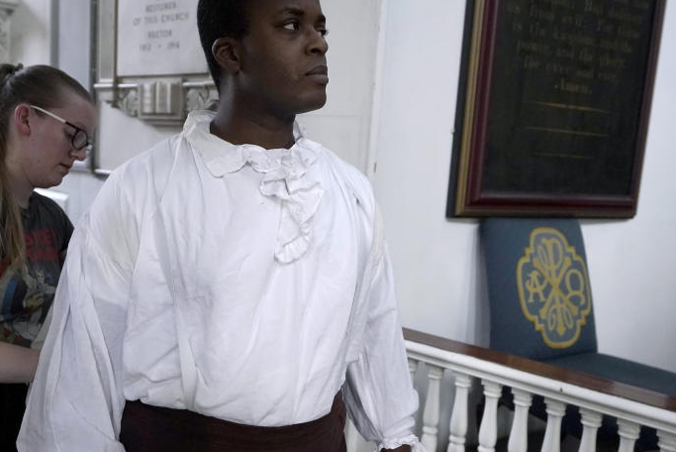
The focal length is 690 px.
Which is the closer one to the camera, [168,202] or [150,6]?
[168,202]

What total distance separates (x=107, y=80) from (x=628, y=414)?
85.8 inches

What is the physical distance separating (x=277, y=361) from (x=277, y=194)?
0.84ft

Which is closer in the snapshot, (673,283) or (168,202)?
(168,202)

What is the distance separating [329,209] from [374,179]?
96 centimetres

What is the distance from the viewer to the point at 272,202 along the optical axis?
1.07 m

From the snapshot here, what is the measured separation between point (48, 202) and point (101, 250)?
59cm

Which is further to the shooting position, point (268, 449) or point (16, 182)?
point (16, 182)

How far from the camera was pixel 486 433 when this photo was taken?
1.89 m

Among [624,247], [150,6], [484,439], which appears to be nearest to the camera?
[484,439]

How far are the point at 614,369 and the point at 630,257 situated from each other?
2.69ft

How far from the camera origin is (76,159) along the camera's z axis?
1471 millimetres

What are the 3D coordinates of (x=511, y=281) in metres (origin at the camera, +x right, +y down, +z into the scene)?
(0.59, 0.19, 2.38)

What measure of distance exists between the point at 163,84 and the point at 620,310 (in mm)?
2136

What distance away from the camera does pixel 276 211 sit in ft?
3.49

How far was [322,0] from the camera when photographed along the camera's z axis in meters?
2.02

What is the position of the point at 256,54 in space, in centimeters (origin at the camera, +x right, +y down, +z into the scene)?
(-13, -27, 110)

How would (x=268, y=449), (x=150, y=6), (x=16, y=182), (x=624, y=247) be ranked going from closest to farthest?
(x=268, y=449)
(x=16, y=182)
(x=150, y=6)
(x=624, y=247)

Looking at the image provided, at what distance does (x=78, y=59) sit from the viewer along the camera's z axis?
9.66 feet

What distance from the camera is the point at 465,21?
2251 mm

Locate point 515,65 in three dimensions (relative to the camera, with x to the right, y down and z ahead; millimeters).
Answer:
(597, -540, 2391)

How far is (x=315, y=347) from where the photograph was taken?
3.40 feet

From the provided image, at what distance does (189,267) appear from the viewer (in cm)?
101
